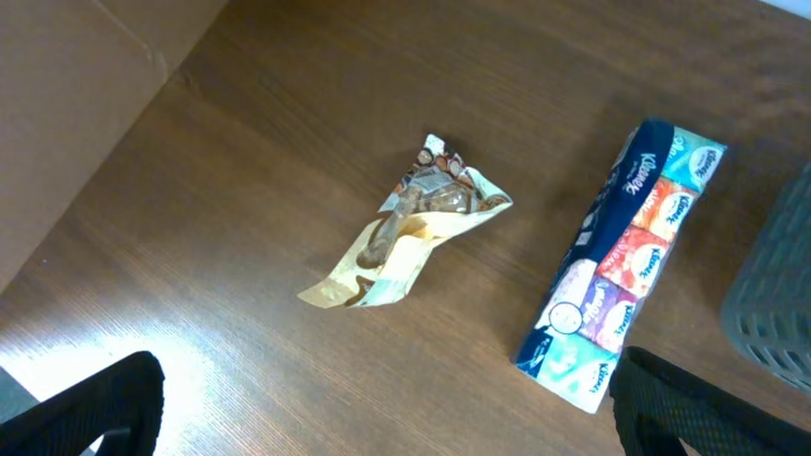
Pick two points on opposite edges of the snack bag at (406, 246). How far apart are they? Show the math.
True span ≈ 16.9 cm
Edges: (359, 306), (471, 167)
Apparent span = √((471 − 359)² + (306 − 167)²) = 179 px
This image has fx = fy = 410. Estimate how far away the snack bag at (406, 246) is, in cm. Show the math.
Depth = focal length × true span ÷ apparent span = 410 × 16.9 ÷ 179 = 38.7 cm
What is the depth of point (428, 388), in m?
0.407
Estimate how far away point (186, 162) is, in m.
0.493
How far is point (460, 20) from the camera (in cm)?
49.3
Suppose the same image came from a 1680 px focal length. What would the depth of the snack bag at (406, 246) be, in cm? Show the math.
Depth = focal length × true span ÷ apparent span = 1680 × 16.9 ÷ 179 = 158.6 cm
